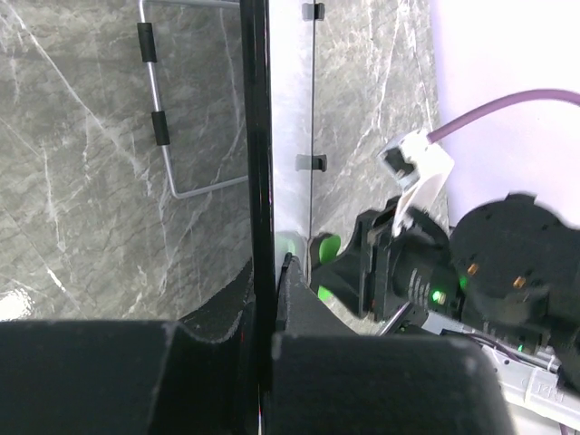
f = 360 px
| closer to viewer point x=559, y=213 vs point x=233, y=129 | point x=233, y=129 |
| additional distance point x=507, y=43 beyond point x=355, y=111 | 8.2 cm |
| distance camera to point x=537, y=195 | 62.2 cm |
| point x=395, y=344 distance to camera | 3.2 cm |
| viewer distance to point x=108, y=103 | 25.7 cm |
